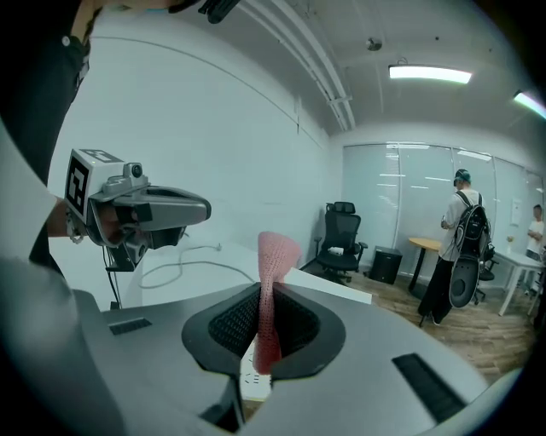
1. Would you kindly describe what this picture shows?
A wide-angle view of a bright office with white walls, a black office chair, a person wearing a backpack and, in the foreground, a gripper with a pink item between its dark jaws.
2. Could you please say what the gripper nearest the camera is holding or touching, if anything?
It is holding a soft-looking, pink, textured item that resembles a piece of fabric.
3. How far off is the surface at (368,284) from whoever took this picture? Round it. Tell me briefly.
5 feet or so.
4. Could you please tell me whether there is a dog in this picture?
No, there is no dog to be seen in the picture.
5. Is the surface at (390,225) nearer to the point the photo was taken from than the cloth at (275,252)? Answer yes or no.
No.
